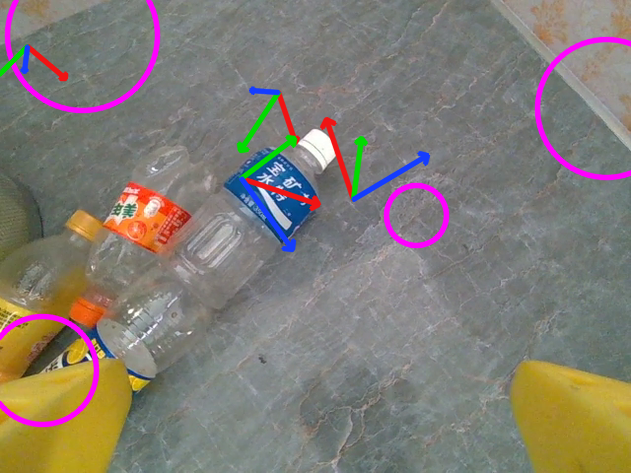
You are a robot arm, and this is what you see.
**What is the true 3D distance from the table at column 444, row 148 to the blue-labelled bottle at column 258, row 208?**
7.1 inches

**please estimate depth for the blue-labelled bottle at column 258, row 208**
11.0 inches

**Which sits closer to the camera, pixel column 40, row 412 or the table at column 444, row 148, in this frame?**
Pixel column 40, row 412

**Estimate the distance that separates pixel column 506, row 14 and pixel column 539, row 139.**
6.0 inches

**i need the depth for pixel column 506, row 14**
15.5 inches

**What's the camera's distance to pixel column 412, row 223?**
12.8 inches

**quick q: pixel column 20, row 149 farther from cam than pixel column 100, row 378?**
Yep

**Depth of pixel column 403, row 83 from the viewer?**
14.8 inches

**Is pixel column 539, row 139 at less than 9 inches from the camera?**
Nope

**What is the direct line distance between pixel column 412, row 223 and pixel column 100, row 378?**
10.9 inches

